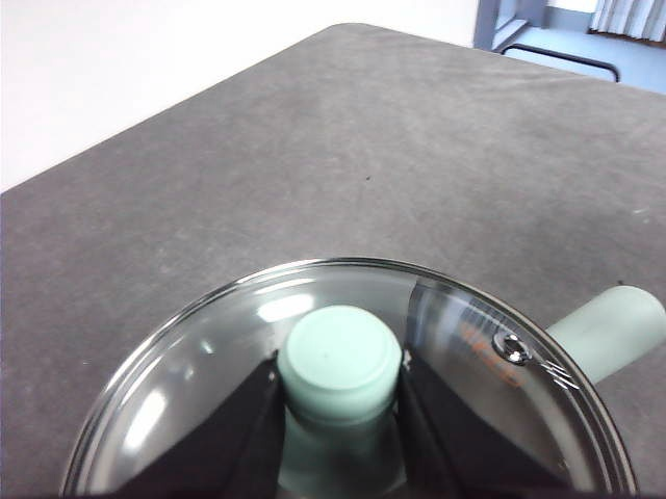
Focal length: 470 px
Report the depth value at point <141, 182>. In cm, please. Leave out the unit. 49.2
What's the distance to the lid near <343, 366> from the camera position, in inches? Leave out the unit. 4.0
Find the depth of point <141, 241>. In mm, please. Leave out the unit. 427
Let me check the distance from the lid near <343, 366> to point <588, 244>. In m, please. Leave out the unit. 0.386
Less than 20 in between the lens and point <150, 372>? Yes.
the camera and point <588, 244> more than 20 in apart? No.
